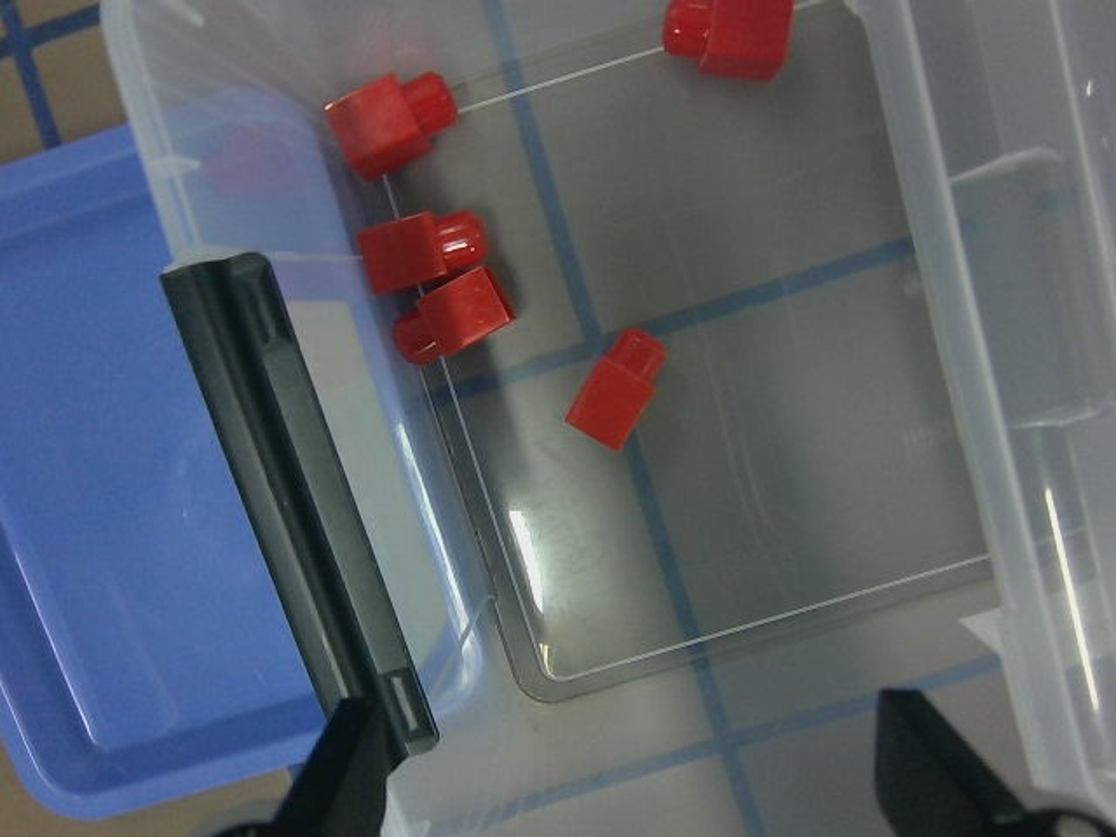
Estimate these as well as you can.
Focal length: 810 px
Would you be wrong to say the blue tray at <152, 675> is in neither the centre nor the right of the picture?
No.

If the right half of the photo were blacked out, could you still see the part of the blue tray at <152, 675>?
Yes.

